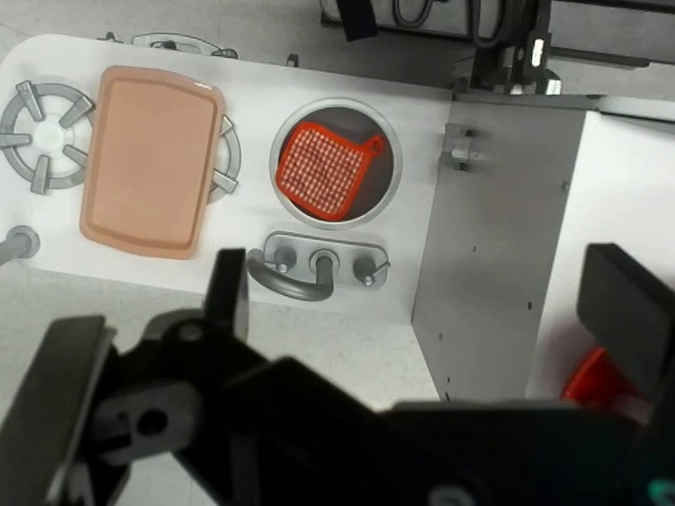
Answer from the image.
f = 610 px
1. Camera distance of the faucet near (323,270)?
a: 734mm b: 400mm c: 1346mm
a
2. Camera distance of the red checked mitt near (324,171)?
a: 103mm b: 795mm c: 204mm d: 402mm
b
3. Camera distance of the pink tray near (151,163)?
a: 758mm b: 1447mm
a
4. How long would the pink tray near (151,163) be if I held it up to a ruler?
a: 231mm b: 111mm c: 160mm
a
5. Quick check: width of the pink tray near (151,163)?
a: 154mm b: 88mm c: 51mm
a
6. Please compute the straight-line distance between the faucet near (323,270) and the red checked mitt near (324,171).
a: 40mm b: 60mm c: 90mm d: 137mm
d
